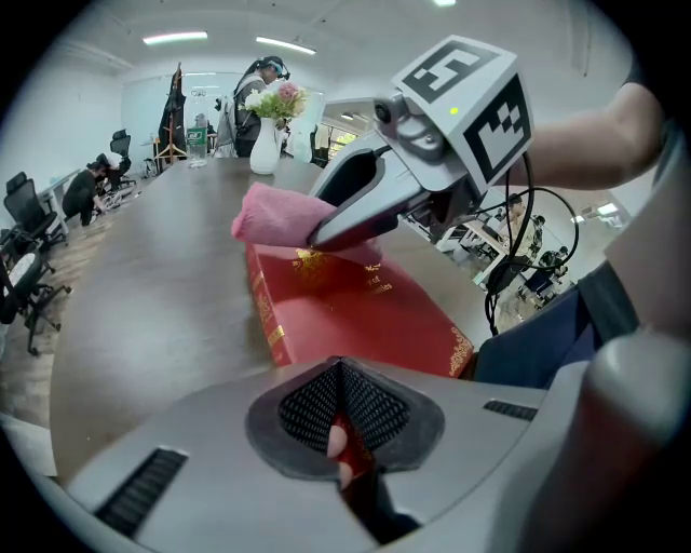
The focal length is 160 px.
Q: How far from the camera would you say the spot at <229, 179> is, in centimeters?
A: Roughly 41.4 cm.
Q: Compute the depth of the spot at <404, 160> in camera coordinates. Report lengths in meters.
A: Roughly 0.094 m.
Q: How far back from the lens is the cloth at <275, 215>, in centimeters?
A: Roughly 10.9 cm.
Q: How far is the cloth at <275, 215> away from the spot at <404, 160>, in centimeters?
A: Roughly 9.9 cm.
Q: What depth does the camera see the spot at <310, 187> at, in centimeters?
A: Roughly 52.4 cm.
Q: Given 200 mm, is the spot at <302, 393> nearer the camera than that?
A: Yes.
